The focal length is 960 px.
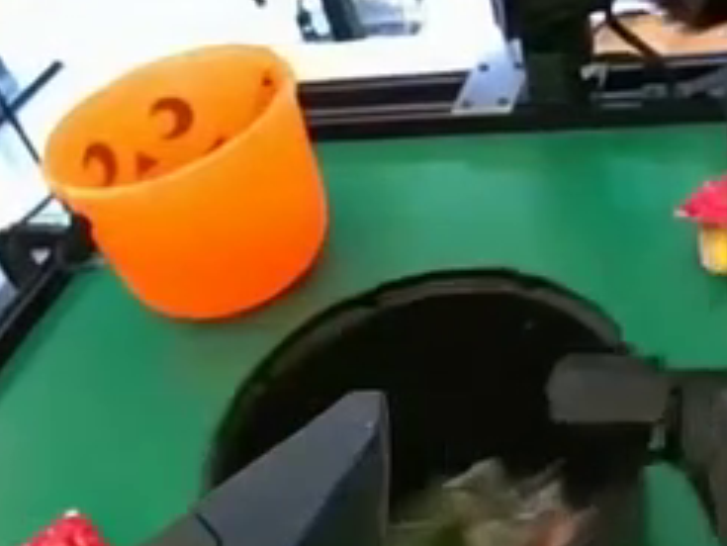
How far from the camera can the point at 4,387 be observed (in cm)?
68.5

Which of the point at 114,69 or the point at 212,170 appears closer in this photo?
the point at 212,170

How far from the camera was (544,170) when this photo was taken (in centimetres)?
69.3

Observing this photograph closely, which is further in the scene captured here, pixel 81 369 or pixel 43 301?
pixel 43 301

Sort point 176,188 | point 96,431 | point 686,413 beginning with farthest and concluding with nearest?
point 96,431 > point 176,188 > point 686,413

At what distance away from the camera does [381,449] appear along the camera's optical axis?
0.098 meters

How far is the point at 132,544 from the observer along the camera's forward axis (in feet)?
1.782

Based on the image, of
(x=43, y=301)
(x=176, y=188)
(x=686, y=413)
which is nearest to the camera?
(x=686, y=413)

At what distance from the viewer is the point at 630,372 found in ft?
0.902

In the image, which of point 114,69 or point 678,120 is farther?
point 114,69

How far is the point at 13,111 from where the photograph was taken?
3152 millimetres

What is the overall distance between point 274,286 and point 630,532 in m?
0.374

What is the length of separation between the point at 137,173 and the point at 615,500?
1.642 ft

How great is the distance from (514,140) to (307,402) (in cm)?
39.0

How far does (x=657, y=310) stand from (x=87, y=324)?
0.404 meters

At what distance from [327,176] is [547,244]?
0.697 ft

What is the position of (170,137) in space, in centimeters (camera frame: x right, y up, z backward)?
(-14.2, 10.0, -72.7)

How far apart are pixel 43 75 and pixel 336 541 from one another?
3.452 metres

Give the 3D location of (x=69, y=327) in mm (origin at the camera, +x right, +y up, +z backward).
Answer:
(-213, -40, -719)

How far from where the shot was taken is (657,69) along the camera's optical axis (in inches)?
28.36

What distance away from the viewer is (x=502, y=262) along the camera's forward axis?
631mm

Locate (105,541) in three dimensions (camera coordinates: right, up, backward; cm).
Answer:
(-14.3, -15.1, -54.9)

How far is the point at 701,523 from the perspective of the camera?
1.456 feet
